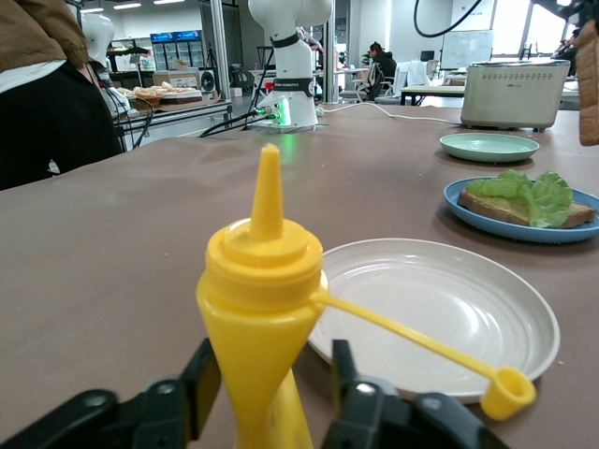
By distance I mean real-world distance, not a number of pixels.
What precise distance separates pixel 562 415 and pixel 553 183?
36.2cm

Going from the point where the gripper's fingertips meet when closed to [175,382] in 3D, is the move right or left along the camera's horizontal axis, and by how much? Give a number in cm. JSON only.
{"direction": "left", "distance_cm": 3.1}

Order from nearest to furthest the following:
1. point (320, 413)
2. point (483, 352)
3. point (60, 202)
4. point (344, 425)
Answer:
point (344, 425) < point (320, 413) < point (483, 352) < point (60, 202)

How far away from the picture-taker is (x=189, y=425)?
0.115 metres

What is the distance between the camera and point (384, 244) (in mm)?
374

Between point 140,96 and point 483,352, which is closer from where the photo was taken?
point 483,352

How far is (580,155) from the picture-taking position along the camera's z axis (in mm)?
774

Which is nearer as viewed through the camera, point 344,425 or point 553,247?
point 344,425

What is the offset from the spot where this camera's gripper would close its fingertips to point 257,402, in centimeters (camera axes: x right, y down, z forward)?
(-0.5, 0.3, -3.6)

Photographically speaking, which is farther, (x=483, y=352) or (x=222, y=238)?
(x=483, y=352)

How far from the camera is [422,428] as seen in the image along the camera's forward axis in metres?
0.100

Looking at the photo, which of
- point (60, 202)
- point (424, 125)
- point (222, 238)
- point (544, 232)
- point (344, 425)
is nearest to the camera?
point (344, 425)

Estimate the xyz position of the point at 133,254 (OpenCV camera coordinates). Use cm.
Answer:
(-19.1, 3.3, 41.0)

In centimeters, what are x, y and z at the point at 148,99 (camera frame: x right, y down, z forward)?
(-82.7, -68.2, 194.1)

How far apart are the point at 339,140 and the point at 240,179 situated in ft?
1.264

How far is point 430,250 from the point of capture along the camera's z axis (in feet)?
1.195

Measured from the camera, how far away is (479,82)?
1020 millimetres

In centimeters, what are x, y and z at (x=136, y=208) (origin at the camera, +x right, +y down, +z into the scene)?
(-24.7, -2.7, 53.9)

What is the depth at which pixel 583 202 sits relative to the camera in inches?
19.22

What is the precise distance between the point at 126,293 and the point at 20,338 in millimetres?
85

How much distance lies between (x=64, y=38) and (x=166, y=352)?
3.016ft

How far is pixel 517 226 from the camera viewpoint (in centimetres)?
40.2

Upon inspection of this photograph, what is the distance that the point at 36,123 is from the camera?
2.773 feet

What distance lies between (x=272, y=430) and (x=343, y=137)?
91.8 centimetres

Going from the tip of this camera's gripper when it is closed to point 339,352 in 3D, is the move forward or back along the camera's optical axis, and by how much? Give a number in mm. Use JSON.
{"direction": "back", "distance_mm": 25}

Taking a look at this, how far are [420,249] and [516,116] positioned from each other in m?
0.865

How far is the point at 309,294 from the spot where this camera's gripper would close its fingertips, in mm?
69
